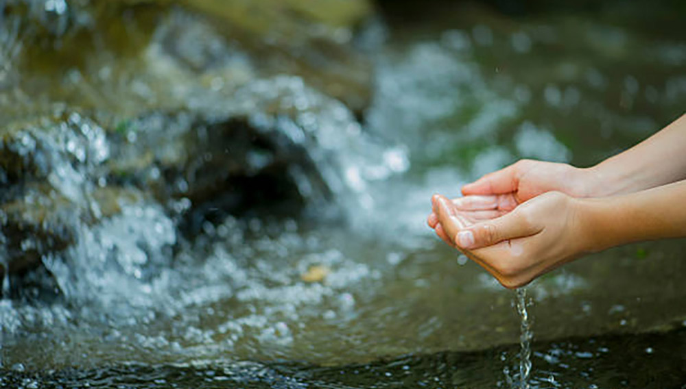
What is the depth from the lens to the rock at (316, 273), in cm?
312.3
